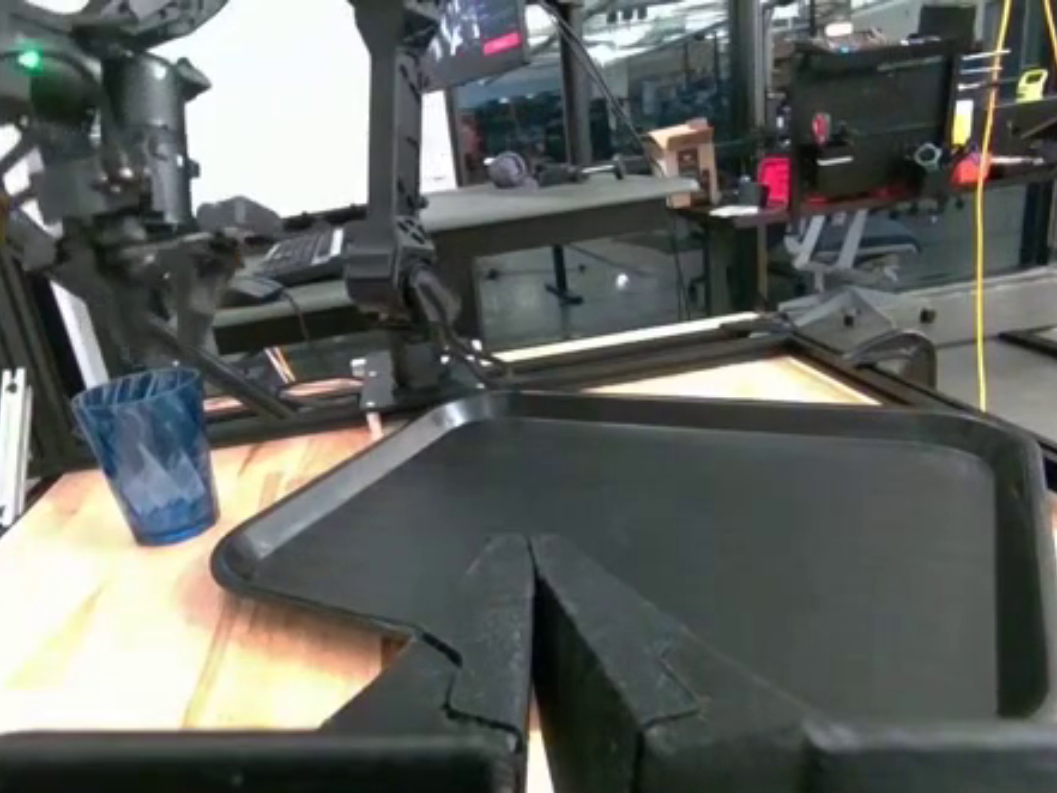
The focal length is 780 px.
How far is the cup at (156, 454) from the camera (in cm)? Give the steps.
True size ≈ 13.1 cm
Edge pixels: (131, 376), (185, 540)
Size in pixels = sqrt((185 - 131)^2 + (540 - 376)^2) = 173 px
Distance = focal length * true size / size in pixels = 780 * 13.1 / 173 = 59.1 cm
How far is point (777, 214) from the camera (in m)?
2.422
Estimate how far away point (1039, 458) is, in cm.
44.9
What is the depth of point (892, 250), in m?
3.648
